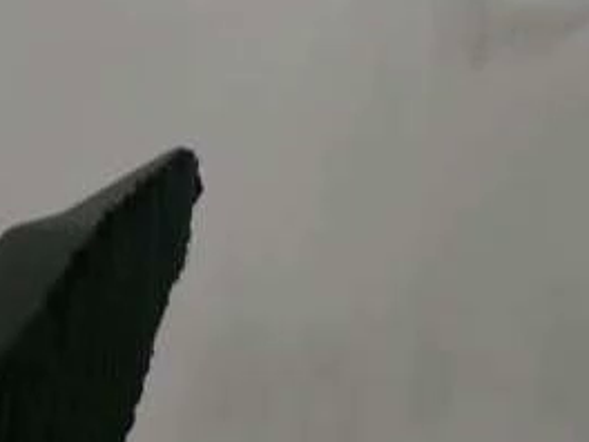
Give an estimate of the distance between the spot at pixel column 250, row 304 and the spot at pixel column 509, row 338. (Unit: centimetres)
12.4 centimetres

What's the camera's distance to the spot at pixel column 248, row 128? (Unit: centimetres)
32.3 centimetres

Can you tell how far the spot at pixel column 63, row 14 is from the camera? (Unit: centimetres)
31.3 centimetres

